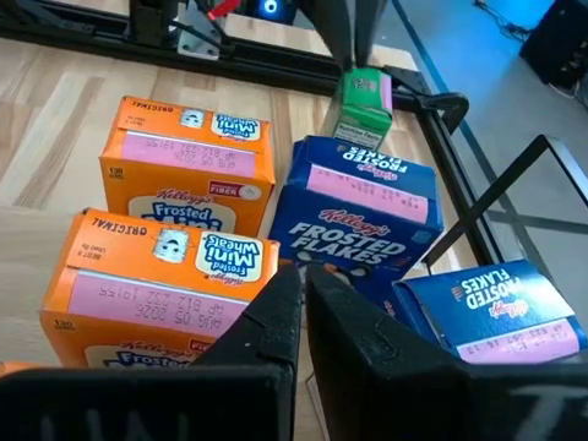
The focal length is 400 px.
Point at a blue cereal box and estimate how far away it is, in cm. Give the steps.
Position in the image: (357, 224)
Opposite edges: (280, 196), (433, 242)
Span in pixels = √((433 - 280)² + (242 - 196)²) = 160 px
Real span ≈ 7.4 cm
Distance from the camera = focal length · real span / span in pixels = 400 · 7.4 / 160 = 18.5 cm
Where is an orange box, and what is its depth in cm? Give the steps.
Position in the image: (185, 158)
Opposite edges: (104, 151), (275, 182)
Span in pixels = √((275 - 104)² + (182 - 151)²) = 174 px
Real span ≈ 7.1 cm
Distance from the camera = focal length · real span / span in pixels = 400 · 7.1 / 174 = 16.3 cm
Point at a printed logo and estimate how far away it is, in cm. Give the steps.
Position in the image: (234, 128)
Opposite edges: (212, 123), (260, 132)
Span in pixels = √((260 - 212)² + (132 - 123)²) = 49 px
Real span ≈ 2.2 cm
Distance from the camera = focal length · real span / span in pixels = 400 · 2.2 / 49 = 18.0 cm
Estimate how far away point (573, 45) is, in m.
2.733
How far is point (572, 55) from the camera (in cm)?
274.8
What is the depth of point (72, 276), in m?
0.119
